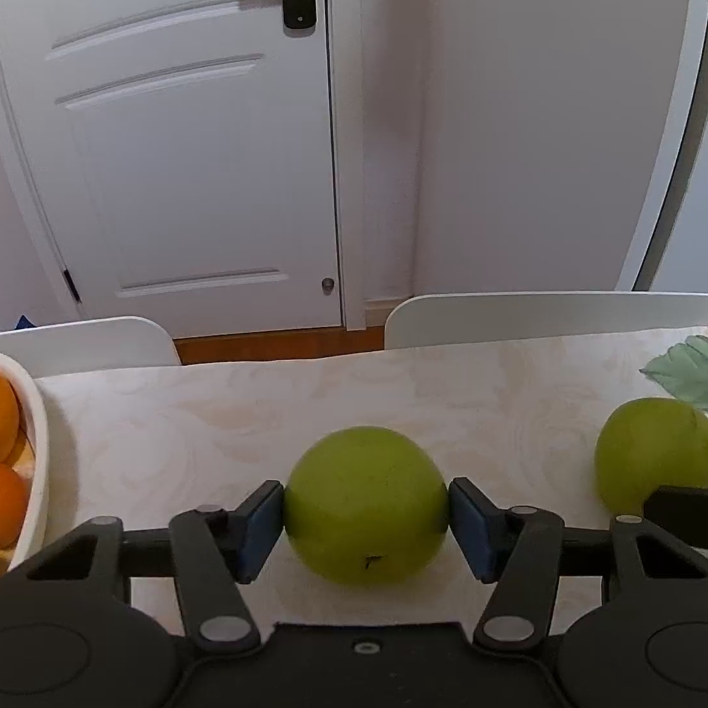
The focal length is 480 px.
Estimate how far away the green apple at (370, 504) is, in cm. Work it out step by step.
Actual size ≈ 4.8 cm
Opposite edges: (284, 507), (446, 502)
Apparent size = sqrt((446 - 284)^2 + (507 - 502)^2) = 162 px
Distance = focal length * actual size / apparent size = 480 * 4.8 / 162 = 14.2 cm
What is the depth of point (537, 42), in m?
0.35
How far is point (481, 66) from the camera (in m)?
0.52
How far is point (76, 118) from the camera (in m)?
0.81
